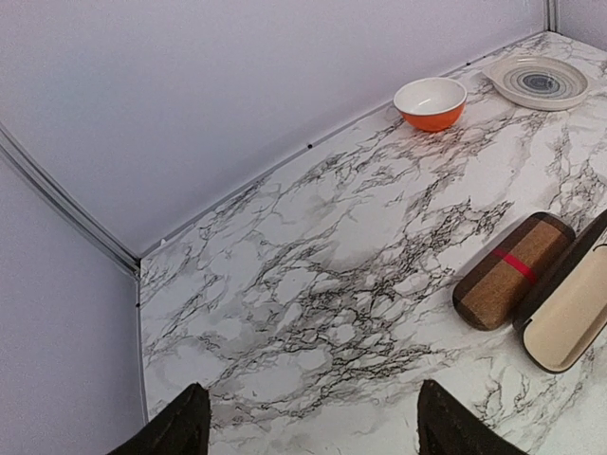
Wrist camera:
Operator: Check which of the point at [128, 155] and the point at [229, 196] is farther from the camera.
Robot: The point at [229, 196]
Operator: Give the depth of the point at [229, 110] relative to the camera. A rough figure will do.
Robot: 20in
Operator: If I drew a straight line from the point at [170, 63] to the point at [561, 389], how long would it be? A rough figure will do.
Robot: 25in
